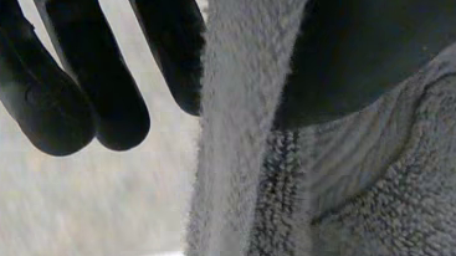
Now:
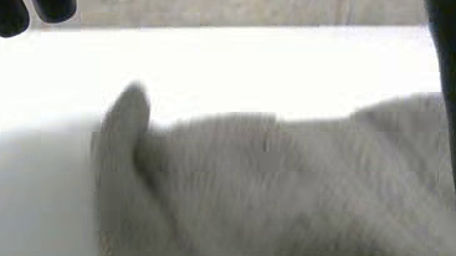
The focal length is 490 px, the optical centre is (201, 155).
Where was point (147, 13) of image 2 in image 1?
[119, 251]
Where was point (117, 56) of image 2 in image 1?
out of view
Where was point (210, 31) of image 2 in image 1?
out of view
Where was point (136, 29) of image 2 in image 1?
out of view
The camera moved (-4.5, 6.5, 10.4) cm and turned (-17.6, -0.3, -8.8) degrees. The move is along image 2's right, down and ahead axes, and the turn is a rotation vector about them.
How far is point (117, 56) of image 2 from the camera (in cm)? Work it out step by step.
In image 1: out of view, so can't triangulate
Estimated depth ≈ 40.2 cm
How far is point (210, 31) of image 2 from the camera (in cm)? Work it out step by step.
In image 1: out of view, so can't triangulate
Estimated depth ≈ 51.3 cm
